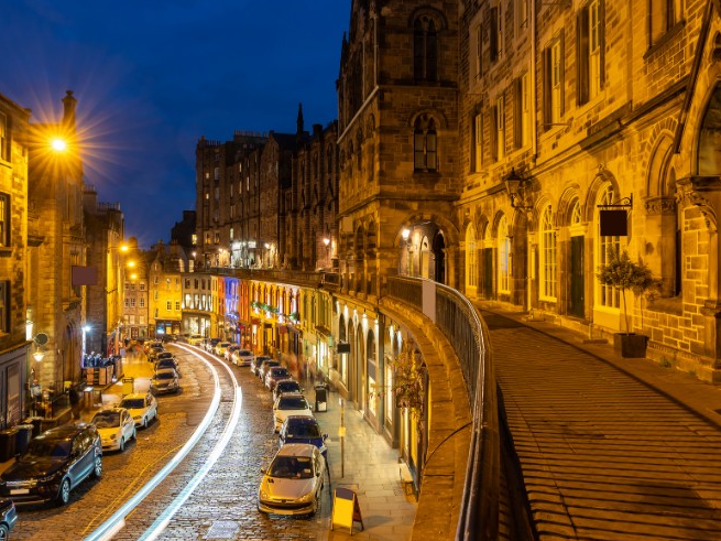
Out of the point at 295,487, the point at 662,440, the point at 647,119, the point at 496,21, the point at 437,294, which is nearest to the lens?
the point at 662,440

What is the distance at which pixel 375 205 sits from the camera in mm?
28221

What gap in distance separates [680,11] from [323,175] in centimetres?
4244

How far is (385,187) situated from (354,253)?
6.47 m

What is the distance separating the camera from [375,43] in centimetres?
2802

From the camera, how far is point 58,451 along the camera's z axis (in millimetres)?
18518

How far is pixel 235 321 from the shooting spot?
229 ft

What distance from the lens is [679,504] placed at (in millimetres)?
5374

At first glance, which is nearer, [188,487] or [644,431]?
[644,431]

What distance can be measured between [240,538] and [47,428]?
1412 cm

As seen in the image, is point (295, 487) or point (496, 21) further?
point (496, 21)

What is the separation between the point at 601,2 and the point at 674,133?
5.32 metres

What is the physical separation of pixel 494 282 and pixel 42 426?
64.8 feet

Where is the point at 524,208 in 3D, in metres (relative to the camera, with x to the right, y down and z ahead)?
(5.36, -2.03, 19.98)

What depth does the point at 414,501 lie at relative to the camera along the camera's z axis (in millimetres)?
18312

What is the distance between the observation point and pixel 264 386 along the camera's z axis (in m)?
40.7

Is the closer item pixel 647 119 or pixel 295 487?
pixel 647 119

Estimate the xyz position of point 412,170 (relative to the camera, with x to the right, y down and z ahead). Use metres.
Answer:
(2.38, -4.66, 28.00)

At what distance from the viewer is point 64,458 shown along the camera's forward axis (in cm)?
1815

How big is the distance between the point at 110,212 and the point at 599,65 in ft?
151

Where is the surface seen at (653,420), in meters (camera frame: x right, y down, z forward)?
(3.64, 1.86, 7.70)

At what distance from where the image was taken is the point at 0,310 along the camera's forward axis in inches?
914

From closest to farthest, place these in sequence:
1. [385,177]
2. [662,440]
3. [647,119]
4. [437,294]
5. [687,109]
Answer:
[662,440]
[687,109]
[647,119]
[437,294]
[385,177]
